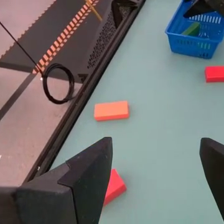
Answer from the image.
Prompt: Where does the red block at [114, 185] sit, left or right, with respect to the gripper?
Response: left

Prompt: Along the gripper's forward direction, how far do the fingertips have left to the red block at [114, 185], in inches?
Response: About 5.0 inches along the axis.

